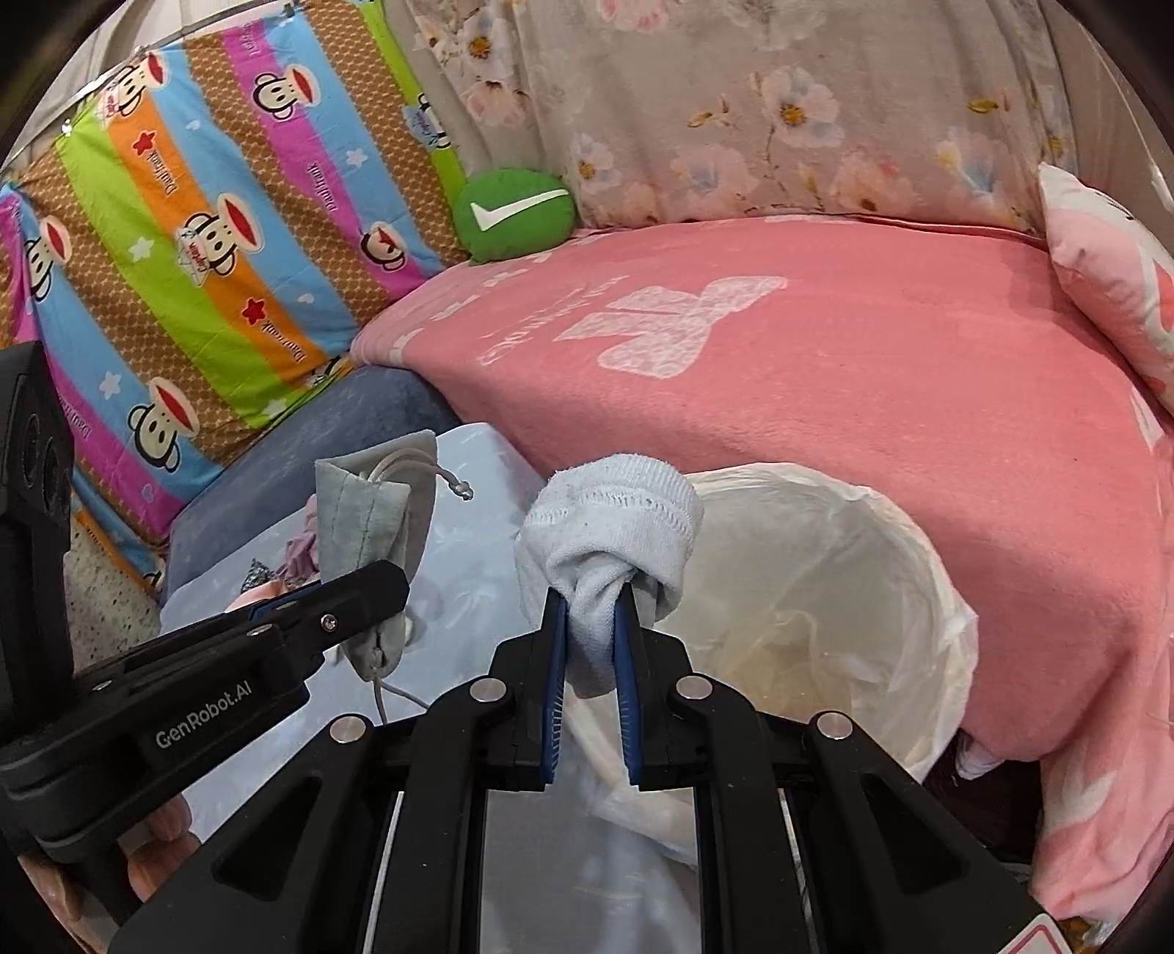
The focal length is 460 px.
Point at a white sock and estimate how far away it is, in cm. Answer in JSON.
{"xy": [610, 522], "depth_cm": 11.7}
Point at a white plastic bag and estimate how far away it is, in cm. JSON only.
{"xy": [830, 588], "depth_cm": 32.6}
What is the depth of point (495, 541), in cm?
37.6
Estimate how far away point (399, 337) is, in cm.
86.3
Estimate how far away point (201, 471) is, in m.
0.812
